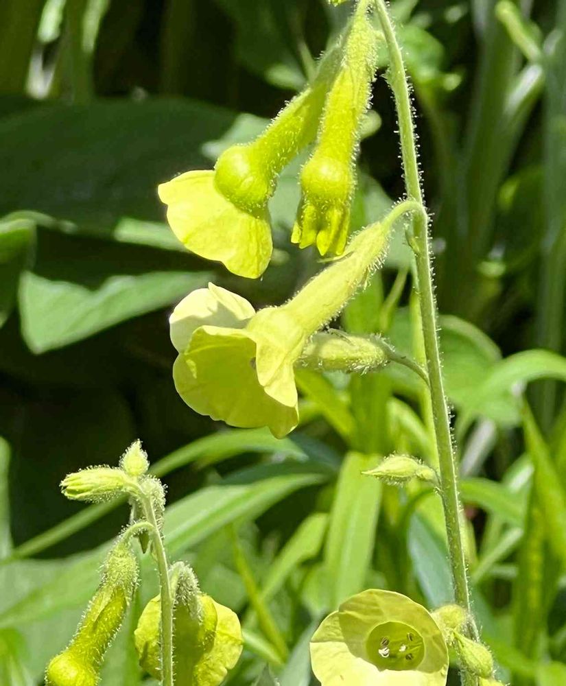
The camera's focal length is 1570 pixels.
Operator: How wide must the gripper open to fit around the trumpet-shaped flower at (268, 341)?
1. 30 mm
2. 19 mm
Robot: 2.
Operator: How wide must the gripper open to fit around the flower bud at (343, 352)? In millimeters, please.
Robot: 5 mm
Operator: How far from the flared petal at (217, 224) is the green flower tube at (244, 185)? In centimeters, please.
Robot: 0.6 cm
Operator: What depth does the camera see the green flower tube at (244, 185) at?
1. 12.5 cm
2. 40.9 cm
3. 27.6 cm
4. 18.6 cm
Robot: 4.
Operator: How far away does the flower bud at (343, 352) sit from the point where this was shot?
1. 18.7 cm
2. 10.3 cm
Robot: 1.
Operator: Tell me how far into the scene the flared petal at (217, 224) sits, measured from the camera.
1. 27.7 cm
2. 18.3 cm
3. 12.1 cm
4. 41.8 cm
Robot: 2.
